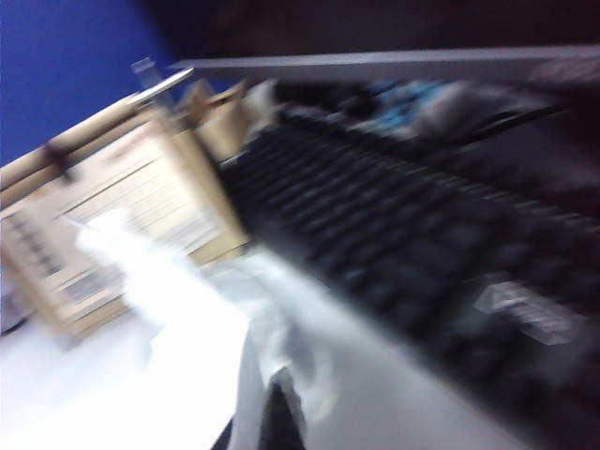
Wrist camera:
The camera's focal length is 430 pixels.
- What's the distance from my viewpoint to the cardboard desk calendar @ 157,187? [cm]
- Around 35.4 cm.
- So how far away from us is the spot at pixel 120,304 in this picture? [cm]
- 39.0 cm.
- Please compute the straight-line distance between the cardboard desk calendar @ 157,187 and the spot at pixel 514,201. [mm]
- The distance is about 266 mm.
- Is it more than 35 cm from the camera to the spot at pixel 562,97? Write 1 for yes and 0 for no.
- 0
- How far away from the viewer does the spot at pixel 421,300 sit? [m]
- I'd say 0.241 m.
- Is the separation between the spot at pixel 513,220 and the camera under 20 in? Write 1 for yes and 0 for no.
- 1
